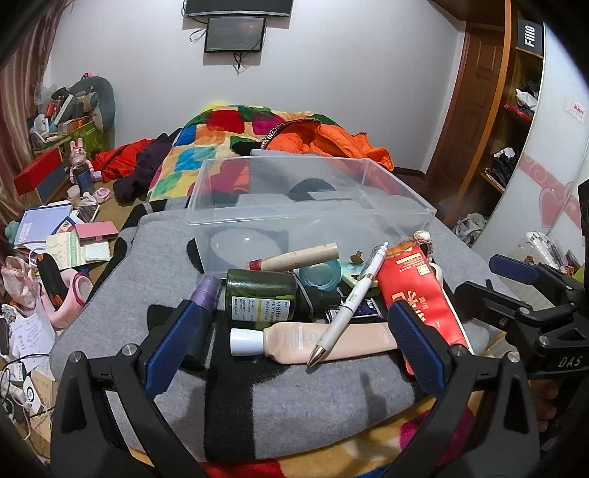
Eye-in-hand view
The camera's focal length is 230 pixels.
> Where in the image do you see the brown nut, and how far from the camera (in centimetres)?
No brown nut in this image
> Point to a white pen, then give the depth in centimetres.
<350, 305>, 16.7 centimeters
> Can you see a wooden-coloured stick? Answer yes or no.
Yes
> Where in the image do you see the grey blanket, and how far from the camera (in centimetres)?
<295, 401>, 12.3 centimeters
